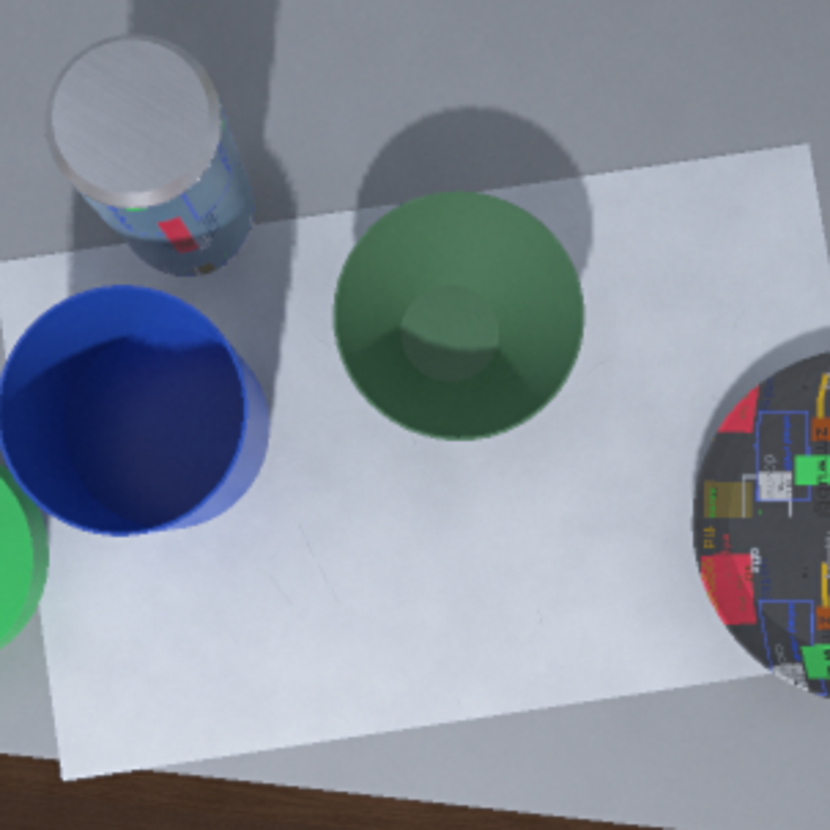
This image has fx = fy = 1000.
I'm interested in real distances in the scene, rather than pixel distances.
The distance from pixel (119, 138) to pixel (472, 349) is 19 centimetres.
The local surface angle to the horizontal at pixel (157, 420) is 0°.
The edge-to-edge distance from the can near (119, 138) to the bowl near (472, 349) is 5 centimetres.
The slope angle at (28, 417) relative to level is 90°.
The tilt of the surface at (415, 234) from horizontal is 57°.
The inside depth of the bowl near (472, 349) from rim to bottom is 5 centimetres.
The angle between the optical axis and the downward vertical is 6°.
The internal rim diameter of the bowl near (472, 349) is 11 centimetres.
